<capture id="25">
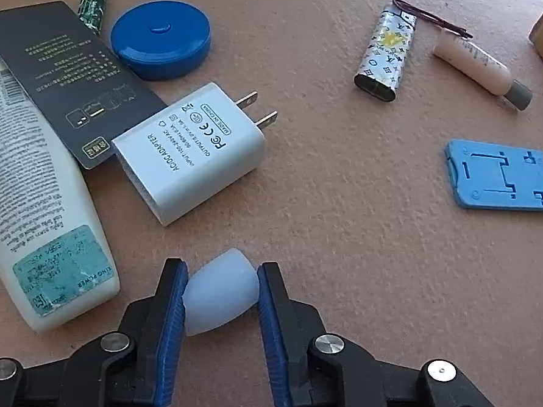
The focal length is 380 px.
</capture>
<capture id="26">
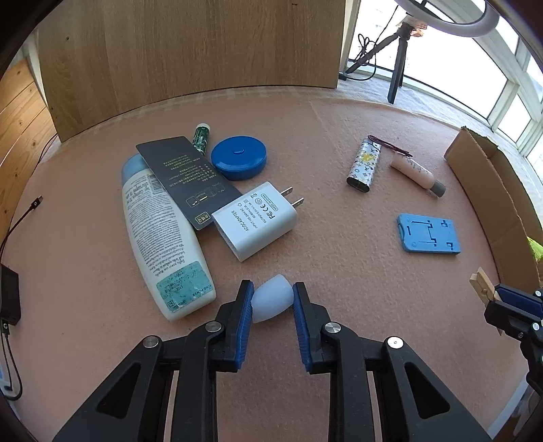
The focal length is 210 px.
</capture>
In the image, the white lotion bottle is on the left.
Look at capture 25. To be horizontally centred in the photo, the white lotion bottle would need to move right.
